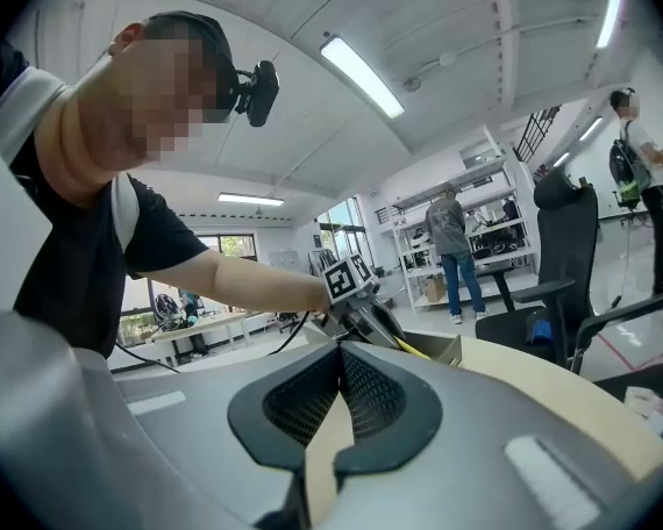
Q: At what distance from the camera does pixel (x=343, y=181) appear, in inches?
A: 144.1 in
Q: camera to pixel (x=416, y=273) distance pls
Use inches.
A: 100.0 in
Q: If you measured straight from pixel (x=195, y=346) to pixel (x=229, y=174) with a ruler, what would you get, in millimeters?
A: 3249 mm
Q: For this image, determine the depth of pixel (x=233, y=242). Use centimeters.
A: 427.3 cm
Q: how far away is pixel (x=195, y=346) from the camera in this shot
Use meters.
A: 2.855 m
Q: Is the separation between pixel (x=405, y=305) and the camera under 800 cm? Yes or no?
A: yes
